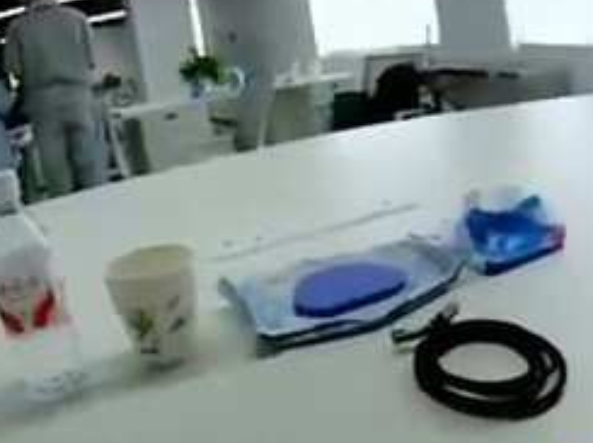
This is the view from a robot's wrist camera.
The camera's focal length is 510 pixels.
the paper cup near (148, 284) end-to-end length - 9.4 centimetres
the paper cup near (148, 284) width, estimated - 6.1 centimetres
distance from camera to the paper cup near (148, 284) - 36.8 centimetres
